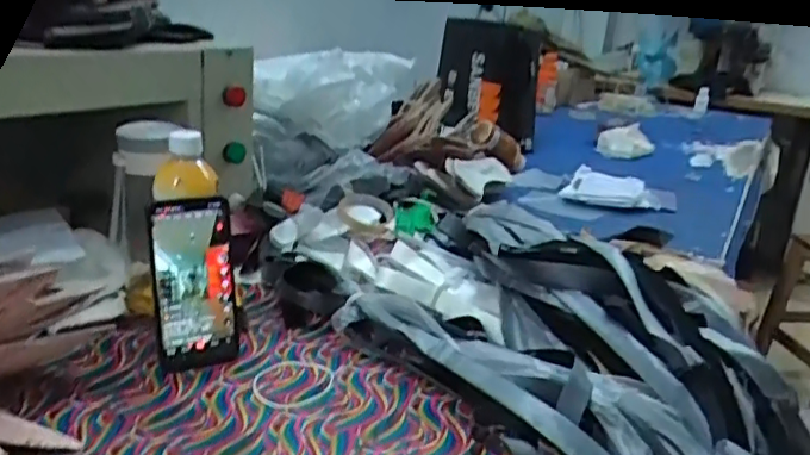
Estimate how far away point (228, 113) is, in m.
0.873
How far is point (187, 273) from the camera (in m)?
0.655
